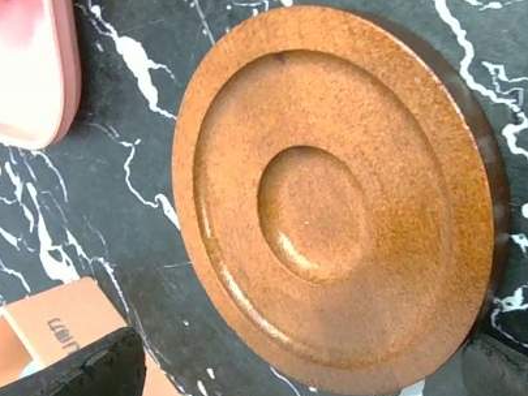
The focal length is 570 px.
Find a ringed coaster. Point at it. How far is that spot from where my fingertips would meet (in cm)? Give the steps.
Where the fingertips would meet: at (301, 342), depth ~ 14.9 cm
Ringed coaster: at (338, 168), depth ~ 15.0 cm
Ahead = object depth - fingertip depth = 15.0 - 14.9 = 0.1 cm
Right of the fingertips ~ 1.0 cm
Down from the fingertips ~ -4.6 cm
Distance = sqrt(ahead**2 + right**2 + down**2) = sqrt(0.1**2 + 1.0**2 + (-4.6)**2) = 4.7 cm
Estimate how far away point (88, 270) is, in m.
0.262
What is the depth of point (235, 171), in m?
0.172
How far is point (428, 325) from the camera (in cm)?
14.9
